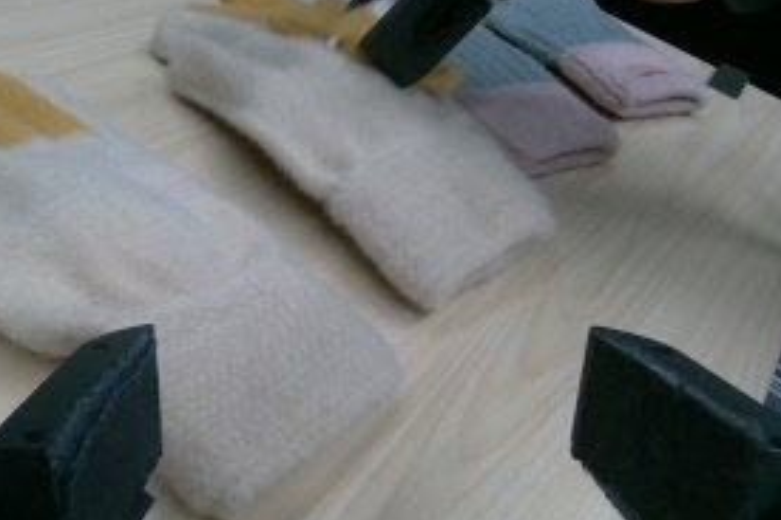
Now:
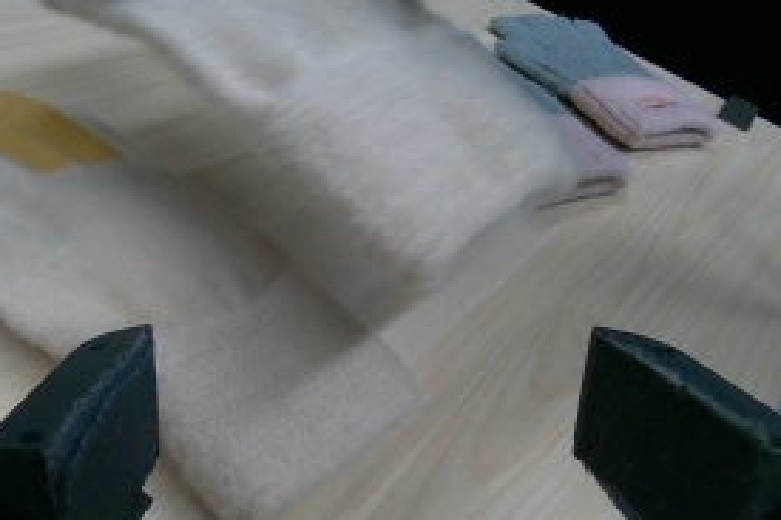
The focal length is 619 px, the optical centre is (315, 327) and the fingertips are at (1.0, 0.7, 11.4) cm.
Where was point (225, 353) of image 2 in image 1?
[197, 334]
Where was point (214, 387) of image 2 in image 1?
[185, 370]
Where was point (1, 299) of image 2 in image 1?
out of view
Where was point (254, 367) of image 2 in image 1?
[227, 349]
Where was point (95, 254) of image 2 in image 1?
[57, 232]
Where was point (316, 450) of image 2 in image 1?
[294, 434]
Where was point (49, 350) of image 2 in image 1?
[9, 334]
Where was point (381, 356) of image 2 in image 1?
[363, 334]
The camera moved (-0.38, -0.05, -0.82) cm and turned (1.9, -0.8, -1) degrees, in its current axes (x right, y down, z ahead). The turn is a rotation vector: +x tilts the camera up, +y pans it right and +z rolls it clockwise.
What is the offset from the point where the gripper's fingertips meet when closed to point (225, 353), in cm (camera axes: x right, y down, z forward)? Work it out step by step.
In image 1: (197, 334)
Lens distortion: small
Without the rotation = (197, 334) rotated by (-1.9, 0.8, 1) degrees = (206, 353)
Shift in x = 206 - 225 = -19 px
Pixels from centre = 206 - 315 = -109 px
Depth = (focal length * move right - pixels from centre * move ahead) / shift = (619 * (-0.38) - (-109) * (-0.82)) / (-19) = (-235.22 - 89.38) / (-19) = -324.6 / (-19) = 17.1 cm
Right of the camera = (x - centre x) * depth / focal length = (225 - 315) * 17.1 / 619 = -2.5 cm
Down from the camera = (y - centre y) * depth / focal length = (353 - 327) * 17.1 / 619 = 0.7 cm
From the fingertips = (right, down, depth) - fingertips = (-2.5, 0.7, 17.1) - (1.0, 0.7, 11.4) = (-3.5, 0.0, 5.7) cm
If I closed now, would that point be between the fingertips? no
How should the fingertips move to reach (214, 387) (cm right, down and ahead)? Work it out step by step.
In image 1: (185, 370)
Lens distortion: small
Without the rotation = (185, 370) rotated by (-1.9, 0.8, 1) degrees = (193, 388)
Shift in x = 193 - 214 = -21 px
Pixels from centre = 193 - 315 = -122 px
Depth = (focal length * move right - pixels from centre * move ahead) / shift = (619 * (-0.38) - (-122) * (-0.82)) / (-21) = (-235.22 - 100.04) / (-21) = -335.26 / (-21) = 16.0 cm
Right of the camera = (x - centre x) * depth / focal length = (214 - 315) * 16.0 / 619 = -2.6 cm
Down from the camera = (y - centre y) * depth / focal length = (387 - 327) * 16.0 / 619 = 1.6 cm
From the fingertips = (right, down, depth) - fingertips = (-2.6, 1.6, 16.0) - (1.0, 0.7, 11.4) = (-3.6, 0.9, 4.6) cm
If I closed now, would that point be between the fingertips? no
